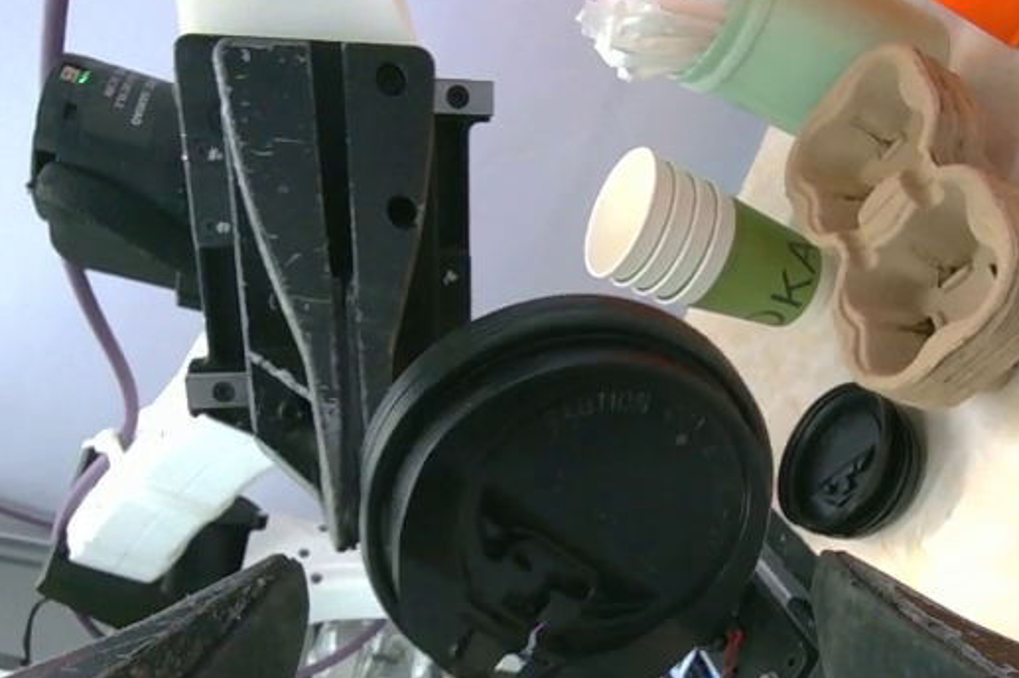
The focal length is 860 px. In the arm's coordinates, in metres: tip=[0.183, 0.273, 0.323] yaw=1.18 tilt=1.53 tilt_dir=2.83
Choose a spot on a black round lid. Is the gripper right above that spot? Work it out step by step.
Black round lid: at (566, 466)
Going straight down, the gripper lands at: (705, 604)
Gap right in the image ≈ 0.009 m (measured in the arm's xy plane; from this camera angle, the point appears left of the landing spot)
Gap up in the image ≈ 0.016 m
Image right, in the arm's axes = (cos(yaw), sin(yaw)) = (cos(1.18), sin(1.18)) = (0.381, 0.925)
Image up, in the arm's axes = (-sin(yaw), cos(yaw)) = (-0.925, 0.381)
Move = gap right × image right + gap up × image up = 0.009 × (0.381, 0.925) + 0.016 × (-0.925, 0.381) = (-0.011, 0.014) m
Target = tip + move = (0.183, 0.273) + (-0.011, 0.014) = (0.172, 0.287) m
Distance to move = √((-0.011)² + 0.014²) = 0.018 m
Lined up (within 0.02 m)? 0.018 < 0.02, so yes
